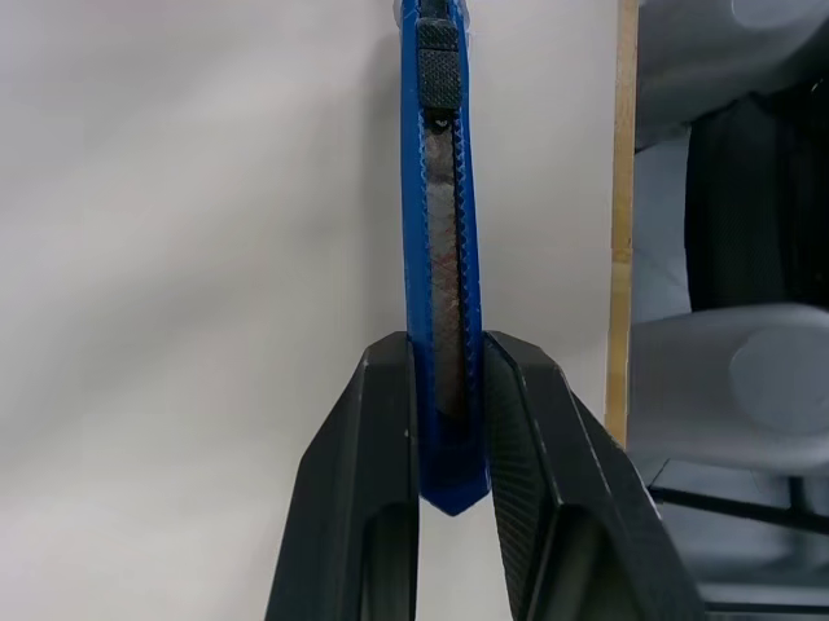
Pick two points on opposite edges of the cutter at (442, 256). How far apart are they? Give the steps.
Real size: about 1.4 cm
Edge pixels: (405, 259), (477, 255)
Apparent size = sqrt((477 - 405)^2 + (259 - 255)^2) = 72 px
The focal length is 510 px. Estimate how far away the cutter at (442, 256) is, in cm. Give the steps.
Depth = focal length * real size / apparent size = 510 * 1.4 / 72 = 9.9 cm
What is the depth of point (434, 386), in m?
0.090
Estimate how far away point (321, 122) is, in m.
0.122
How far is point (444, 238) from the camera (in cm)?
9.6
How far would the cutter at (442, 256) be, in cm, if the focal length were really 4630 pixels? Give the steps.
Depth = focal length * real size / apparent size = 4630 * 1.4 / 72 = 90.0 cm
